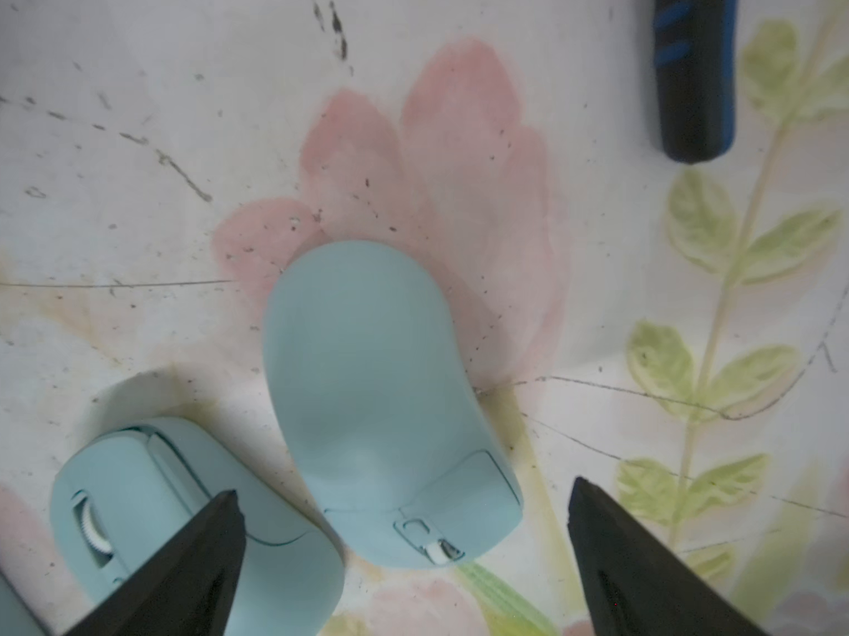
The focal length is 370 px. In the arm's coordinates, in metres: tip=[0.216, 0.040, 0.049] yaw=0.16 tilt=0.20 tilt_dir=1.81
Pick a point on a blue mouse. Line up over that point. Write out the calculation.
Blue mouse: at (400, 461)
Where the gripper would land: (406, 501)
Error right in the image ≈ -0.001 m
Error up in the image ≈ 0.010 m
Image right, in the arm's axes = (cos(yaw), sin(yaw)) = (cos(0.16), sin(0.16)) = (0.987, 0.159)
Image up, in the arm's axes = (-sin(yaw), cos(yaw)) = (-0.159, 0.987)
Move = error right × image right + error up × image up = -0.001 × (0.987, 0.159) + 0.010 × (-0.159, 0.987) = (-0.003, 0.010) m
Goal = tip + move = (0.216, 0.040) + (-0.003, 0.010) = (0.213, 0.050) m
Length of the move = √((-0.003)² + 0.010²) = 0.010 m
Lined up before the move (within 0.02 m)? 0.010 < 0.02, so yes
